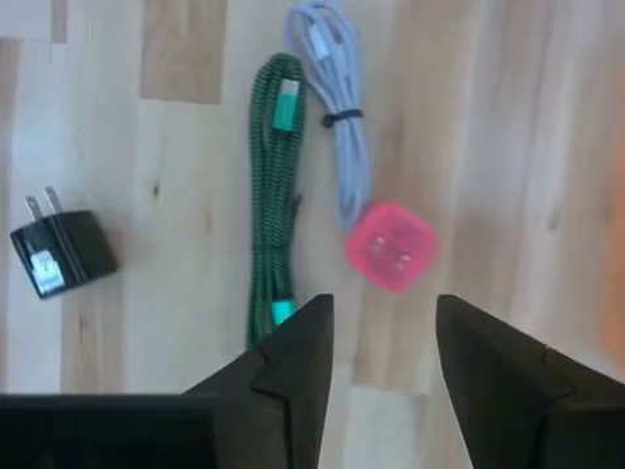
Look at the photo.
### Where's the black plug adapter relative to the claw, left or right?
Left.

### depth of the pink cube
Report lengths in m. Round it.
Roughly 0.19 m.

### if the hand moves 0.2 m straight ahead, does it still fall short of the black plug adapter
No.

